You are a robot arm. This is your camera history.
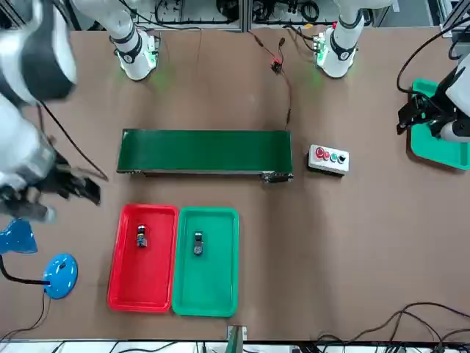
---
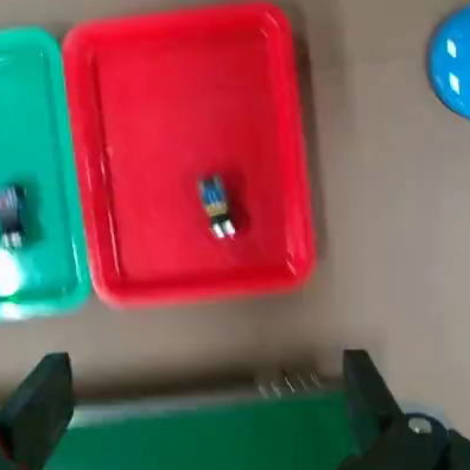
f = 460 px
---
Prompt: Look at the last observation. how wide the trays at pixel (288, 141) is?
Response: 26.3 cm.

